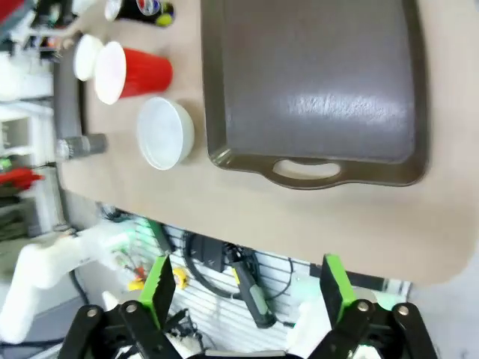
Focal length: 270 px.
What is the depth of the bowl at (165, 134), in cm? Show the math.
Actual size ≈ 11.8 cm
Edge pixels: (165, 98), (165, 170)
Size in pixels = 170 - 98 = 72 px
Distance from the camera = focal length * actual size / size in pixels = 270 * 11.8 / 72 = 44.2 cm
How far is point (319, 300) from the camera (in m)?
0.488
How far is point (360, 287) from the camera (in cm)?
44.9
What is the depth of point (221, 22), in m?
0.345
